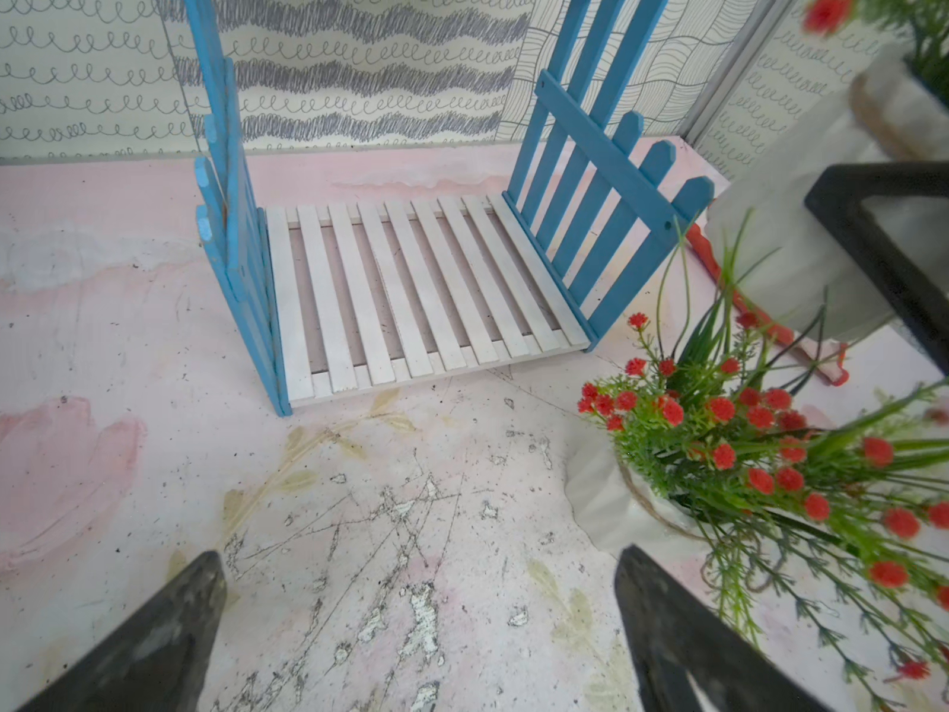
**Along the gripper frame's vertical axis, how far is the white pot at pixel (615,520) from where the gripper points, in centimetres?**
12.6 cm down.

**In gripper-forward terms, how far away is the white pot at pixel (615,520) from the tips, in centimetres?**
12.3 cm.

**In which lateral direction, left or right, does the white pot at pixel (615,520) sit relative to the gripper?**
Right.

